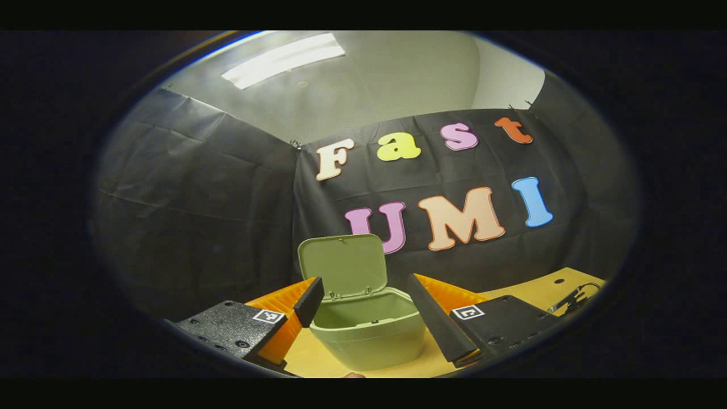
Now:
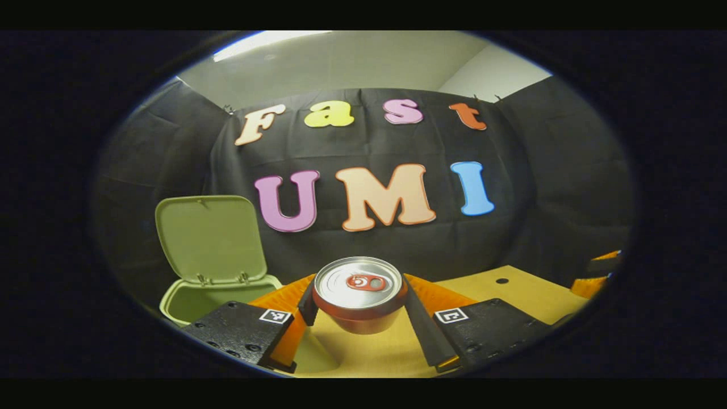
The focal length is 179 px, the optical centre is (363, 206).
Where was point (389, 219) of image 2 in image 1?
[467, 238]
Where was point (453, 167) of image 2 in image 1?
[514, 185]
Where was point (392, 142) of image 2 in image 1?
[459, 168]
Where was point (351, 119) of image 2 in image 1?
[418, 150]
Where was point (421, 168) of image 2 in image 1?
[488, 190]
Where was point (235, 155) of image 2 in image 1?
[320, 190]
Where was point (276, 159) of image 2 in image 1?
[362, 193]
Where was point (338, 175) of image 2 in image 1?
[420, 204]
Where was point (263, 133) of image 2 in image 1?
[341, 169]
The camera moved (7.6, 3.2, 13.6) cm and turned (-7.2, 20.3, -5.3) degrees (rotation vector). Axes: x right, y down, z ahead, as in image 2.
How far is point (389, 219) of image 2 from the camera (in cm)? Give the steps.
Same point in image 1: (467, 238)
Lens distortion: too large to triangulate
Estimated depth: about 64.7 cm
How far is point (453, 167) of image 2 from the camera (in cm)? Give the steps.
Same point in image 1: (514, 185)
Lens distortion: too large to triangulate
Estimated depth: about 63.7 cm
